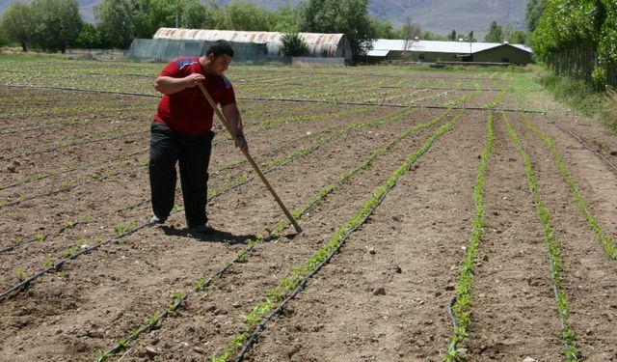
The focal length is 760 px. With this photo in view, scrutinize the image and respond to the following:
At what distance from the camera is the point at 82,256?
19.5ft

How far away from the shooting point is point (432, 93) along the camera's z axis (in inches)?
1088

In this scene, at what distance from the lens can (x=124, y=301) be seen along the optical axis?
5.04 metres

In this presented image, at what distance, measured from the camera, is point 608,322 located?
16.3ft

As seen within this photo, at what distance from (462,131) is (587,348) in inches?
424

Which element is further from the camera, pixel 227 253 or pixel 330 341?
pixel 227 253

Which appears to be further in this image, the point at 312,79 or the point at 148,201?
the point at 312,79

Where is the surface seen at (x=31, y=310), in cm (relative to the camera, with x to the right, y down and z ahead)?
(-177, 83, 488)

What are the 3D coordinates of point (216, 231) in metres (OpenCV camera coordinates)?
(-0.83, 0.45, 6.91)

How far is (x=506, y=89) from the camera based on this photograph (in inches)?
1243

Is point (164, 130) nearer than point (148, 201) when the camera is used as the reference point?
Yes

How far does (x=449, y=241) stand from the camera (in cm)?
682

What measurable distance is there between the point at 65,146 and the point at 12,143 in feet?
2.63

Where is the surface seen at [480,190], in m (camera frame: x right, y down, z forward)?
(2.01, 0.11, 8.91)

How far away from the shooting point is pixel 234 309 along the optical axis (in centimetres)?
498

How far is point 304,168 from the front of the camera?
1029 cm

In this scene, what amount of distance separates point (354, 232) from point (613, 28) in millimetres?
15395

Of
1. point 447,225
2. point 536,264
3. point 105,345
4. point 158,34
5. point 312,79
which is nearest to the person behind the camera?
point 105,345

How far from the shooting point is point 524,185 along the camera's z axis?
31.3 ft

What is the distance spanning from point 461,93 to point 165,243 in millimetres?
22853

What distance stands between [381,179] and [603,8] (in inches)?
624

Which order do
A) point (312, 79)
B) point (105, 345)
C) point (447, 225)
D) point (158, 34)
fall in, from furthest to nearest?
point (158, 34) > point (312, 79) > point (447, 225) > point (105, 345)

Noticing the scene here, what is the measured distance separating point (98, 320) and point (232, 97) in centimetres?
271
